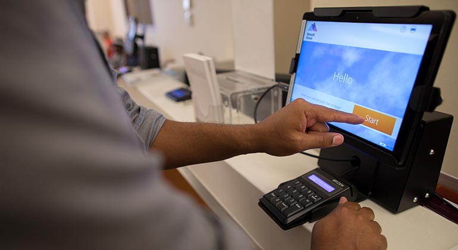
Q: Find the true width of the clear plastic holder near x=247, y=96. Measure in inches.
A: 6.3 inches
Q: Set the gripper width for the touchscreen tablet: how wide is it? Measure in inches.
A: 8.1 inches
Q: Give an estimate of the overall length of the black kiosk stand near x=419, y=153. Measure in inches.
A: 12.9 inches
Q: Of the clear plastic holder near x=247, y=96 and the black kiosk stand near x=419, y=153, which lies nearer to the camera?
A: The black kiosk stand
